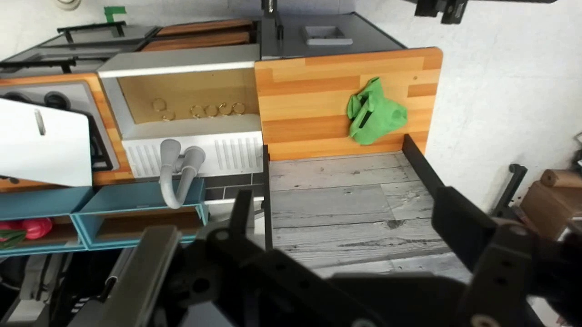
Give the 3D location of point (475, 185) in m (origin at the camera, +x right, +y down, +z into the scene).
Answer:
(0.866, 0.105, 1.565)

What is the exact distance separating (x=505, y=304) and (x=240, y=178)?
779 millimetres

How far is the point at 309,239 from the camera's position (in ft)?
1.920

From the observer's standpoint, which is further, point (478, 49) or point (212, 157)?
point (478, 49)

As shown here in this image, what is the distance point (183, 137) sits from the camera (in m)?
0.788

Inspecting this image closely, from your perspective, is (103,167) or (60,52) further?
(60,52)

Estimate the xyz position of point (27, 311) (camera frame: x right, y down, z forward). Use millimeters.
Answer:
(-842, 475, 1068)

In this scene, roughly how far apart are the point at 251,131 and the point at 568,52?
4.093 ft

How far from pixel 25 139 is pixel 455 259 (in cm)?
88.1

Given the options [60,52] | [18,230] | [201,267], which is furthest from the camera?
[60,52]

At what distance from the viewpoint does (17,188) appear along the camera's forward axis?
820mm

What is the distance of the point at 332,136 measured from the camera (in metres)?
0.782

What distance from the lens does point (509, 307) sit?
0.077 metres

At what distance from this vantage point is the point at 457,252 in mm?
141

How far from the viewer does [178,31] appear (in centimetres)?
104.2

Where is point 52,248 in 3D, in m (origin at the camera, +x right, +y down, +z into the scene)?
(-0.557, 0.199, 0.782)

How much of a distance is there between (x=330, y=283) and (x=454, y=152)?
5.044ft

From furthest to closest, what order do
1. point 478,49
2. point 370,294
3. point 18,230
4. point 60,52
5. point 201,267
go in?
point 478,49
point 60,52
point 18,230
point 201,267
point 370,294

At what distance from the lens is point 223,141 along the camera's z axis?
799 mm

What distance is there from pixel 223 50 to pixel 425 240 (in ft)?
1.964

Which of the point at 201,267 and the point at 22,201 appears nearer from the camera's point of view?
the point at 201,267

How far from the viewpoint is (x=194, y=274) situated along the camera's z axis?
111 millimetres

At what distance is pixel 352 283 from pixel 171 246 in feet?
0.185
